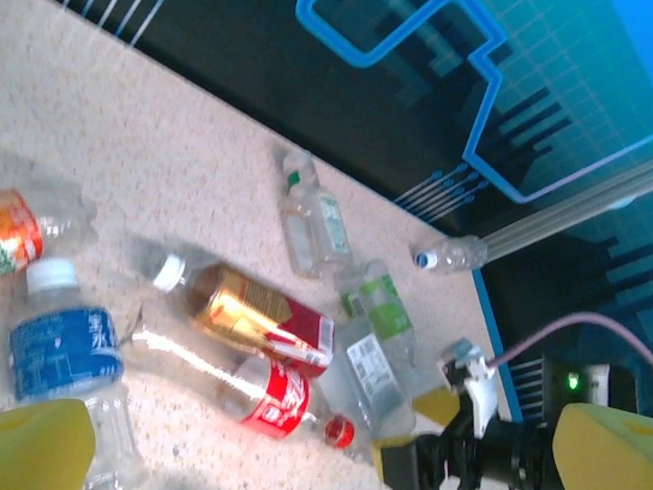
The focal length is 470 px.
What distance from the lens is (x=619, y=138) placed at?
0.77m

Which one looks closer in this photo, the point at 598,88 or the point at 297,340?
the point at 297,340

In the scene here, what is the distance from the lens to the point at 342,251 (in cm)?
54.8

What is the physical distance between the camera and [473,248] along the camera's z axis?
838 mm

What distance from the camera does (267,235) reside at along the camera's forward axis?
1.812 ft

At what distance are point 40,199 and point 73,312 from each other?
0.08m

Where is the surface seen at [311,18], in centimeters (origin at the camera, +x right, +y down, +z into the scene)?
(-1.7, -25.8, 53.6)

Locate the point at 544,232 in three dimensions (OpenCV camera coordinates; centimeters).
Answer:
(43.1, -2.5, 93.2)

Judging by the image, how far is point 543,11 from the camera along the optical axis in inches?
22.13

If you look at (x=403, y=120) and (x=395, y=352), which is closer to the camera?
(x=395, y=352)

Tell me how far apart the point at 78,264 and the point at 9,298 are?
5.9 centimetres

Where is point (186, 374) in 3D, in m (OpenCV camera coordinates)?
(-0.112, 0.103, 0.369)

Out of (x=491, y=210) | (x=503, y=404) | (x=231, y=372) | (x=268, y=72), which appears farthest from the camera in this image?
(x=491, y=210)

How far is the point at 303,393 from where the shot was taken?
402mm

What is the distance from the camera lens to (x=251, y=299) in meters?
0.40

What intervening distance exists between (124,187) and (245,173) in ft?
0.55

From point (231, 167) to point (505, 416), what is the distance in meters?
0.62

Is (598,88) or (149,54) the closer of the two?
(149,54)

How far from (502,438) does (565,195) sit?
63.0 centimetres

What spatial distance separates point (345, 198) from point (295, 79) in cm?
19.5

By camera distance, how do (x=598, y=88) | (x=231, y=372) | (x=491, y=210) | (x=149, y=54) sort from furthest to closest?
(x=491, y=210) > (x=598, y=88) > (x=149, y=54) > (x=231, y=372)

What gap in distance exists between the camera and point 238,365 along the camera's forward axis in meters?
0.39

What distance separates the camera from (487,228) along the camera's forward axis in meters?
0.97
